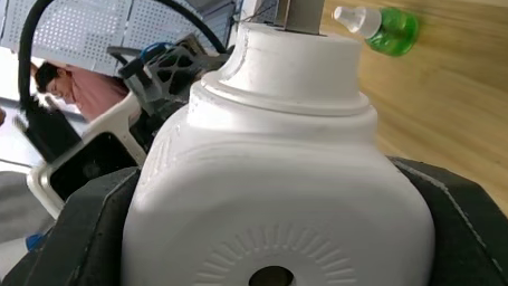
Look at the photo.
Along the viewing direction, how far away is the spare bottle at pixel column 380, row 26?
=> Roughly 42.4 centimetres.
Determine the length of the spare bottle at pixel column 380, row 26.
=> It comes to about 8.4 centimetres.
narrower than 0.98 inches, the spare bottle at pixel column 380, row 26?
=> no
